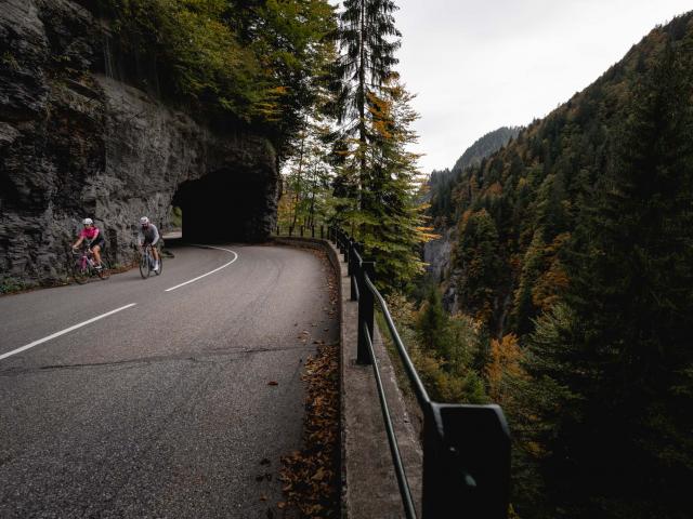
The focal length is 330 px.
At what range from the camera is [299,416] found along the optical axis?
329cm

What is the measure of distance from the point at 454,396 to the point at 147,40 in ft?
66.4

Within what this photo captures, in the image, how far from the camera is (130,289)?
29.5ft

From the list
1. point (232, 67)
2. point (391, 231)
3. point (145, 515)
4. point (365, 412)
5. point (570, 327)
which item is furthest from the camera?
point (232, 67)

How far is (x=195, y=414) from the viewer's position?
324cm

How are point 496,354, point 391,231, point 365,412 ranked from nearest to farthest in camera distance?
point 365,412
point 391,231
point 496,354

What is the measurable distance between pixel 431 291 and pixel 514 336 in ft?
106

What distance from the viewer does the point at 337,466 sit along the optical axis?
8.51 feet

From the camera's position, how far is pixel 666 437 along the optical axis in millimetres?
8227

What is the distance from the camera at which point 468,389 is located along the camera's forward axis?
20.2 m

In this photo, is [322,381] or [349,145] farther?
[349,145]

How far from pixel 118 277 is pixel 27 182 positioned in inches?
143

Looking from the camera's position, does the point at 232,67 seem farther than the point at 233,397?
Yes

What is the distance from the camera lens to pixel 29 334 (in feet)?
17.3

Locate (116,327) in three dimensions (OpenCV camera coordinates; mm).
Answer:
(-4007, 1179, 5684)

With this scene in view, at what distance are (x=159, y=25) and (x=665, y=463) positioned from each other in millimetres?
22450

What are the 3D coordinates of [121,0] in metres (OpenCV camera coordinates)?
(-8.28, -9.55, 12.02)

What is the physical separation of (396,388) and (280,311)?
4.16 meters

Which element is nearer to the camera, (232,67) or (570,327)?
(570,327)

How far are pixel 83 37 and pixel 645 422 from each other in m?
21.2

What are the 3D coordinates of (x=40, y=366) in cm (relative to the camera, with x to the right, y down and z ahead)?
(-394, 137, 421)

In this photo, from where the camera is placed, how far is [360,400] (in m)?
2.97

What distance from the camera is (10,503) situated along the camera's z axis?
2223 millimetres
